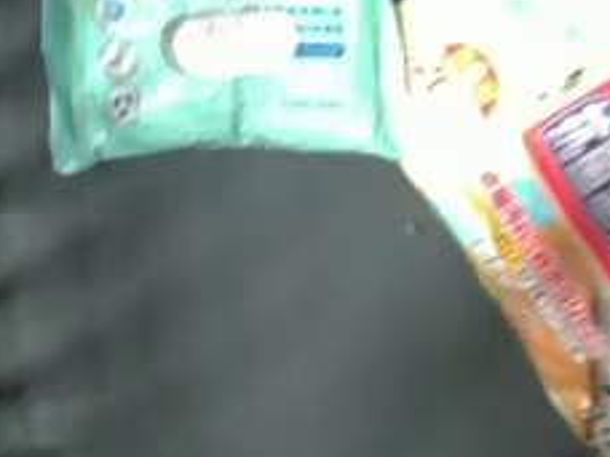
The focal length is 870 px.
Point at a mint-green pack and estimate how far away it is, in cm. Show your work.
Location: (218, 30)
Opposite edges: (44, 44), (399, 44)
Apparent size = 399 − 44 = 355 px
Real size ≈ 12.2 cm
Distance = focal length × real size / apparent size = 870 × 12.2 / 355 = 29.9 cm
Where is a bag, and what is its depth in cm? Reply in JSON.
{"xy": [592, 153], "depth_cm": 32.4}
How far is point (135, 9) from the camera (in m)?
0.289
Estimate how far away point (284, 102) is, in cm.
30.0
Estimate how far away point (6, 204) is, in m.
0.313
